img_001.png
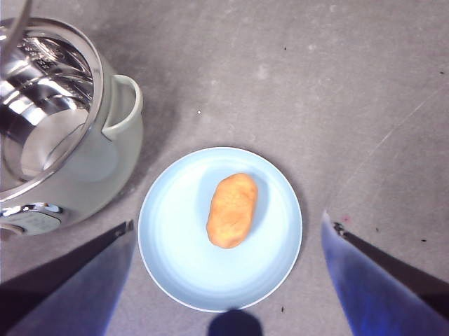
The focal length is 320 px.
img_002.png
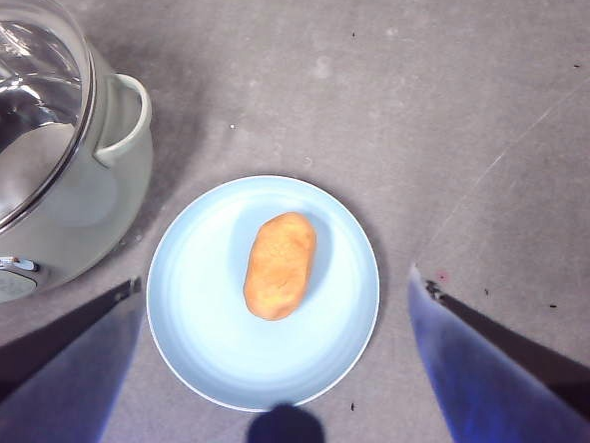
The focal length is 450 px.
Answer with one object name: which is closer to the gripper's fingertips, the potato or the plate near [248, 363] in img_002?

the potato

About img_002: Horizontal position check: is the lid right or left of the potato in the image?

left

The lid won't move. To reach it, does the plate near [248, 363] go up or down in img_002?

up

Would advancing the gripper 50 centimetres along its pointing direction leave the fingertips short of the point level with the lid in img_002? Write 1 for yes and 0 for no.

0

